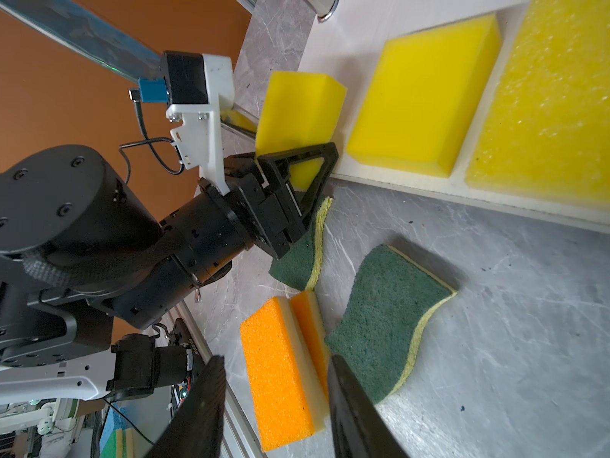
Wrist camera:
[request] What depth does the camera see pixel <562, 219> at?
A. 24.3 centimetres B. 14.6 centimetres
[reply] B
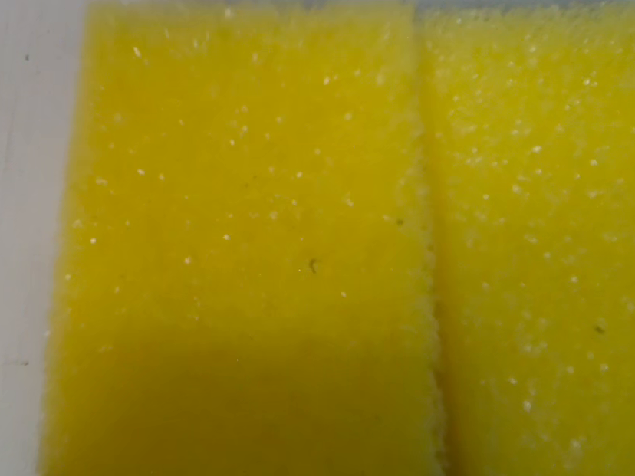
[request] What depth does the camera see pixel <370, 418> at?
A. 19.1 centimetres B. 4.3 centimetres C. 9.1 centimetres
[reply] C
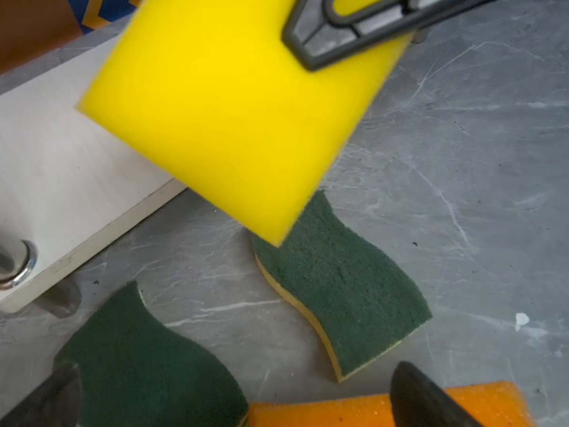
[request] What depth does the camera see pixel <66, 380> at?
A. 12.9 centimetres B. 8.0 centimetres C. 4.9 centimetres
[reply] B
